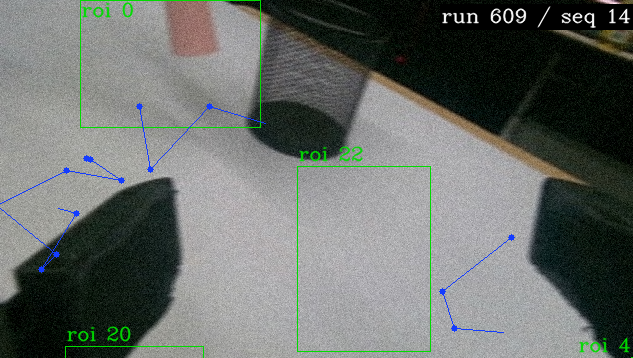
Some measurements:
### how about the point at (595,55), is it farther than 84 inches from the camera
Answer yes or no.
no

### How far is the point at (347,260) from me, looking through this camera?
Around 8.4 inches.

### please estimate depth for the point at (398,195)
It's roughly 11.1 inches from the lens.

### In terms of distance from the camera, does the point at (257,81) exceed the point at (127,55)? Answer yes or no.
no

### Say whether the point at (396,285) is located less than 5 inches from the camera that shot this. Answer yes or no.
no

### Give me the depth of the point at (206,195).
It's roughly 8.8 inches from the lens.

